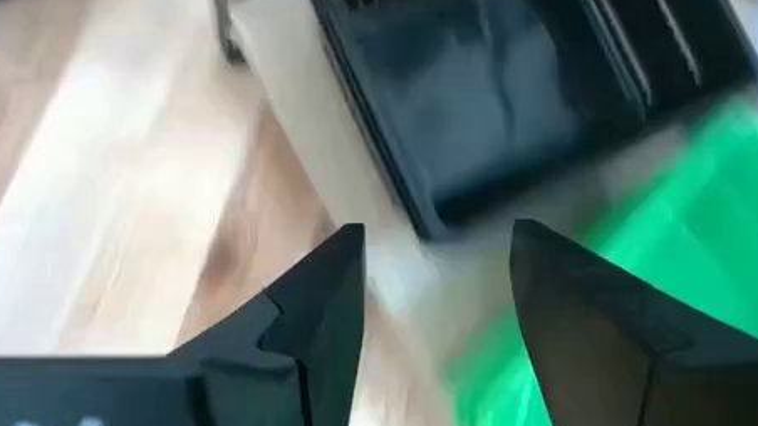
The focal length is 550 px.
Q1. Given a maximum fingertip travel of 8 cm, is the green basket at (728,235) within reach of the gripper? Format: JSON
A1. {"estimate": false}

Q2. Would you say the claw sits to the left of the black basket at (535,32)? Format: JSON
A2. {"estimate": true}

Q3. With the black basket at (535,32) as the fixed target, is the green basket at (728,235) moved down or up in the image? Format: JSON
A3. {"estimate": "up"}

